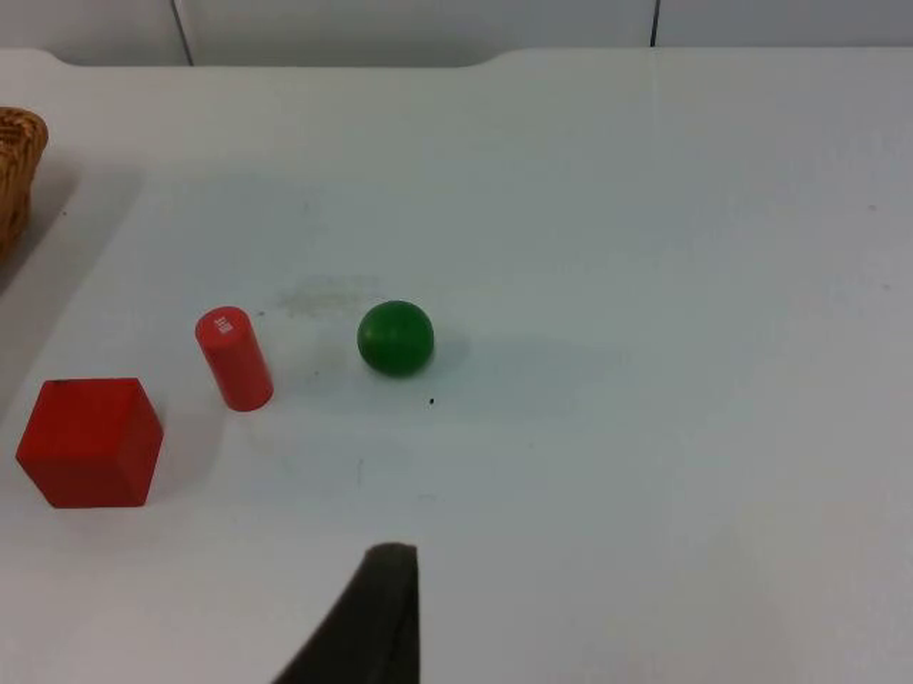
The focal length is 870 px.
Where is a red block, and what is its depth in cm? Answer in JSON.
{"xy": [90, 442], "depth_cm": 42.5}
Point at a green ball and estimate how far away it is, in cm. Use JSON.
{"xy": [394, 331], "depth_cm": 48.6}
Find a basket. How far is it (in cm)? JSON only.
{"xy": [23, 131], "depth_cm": 57.3}
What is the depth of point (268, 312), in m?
0.548
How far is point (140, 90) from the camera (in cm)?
72.0
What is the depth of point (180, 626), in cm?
41.5
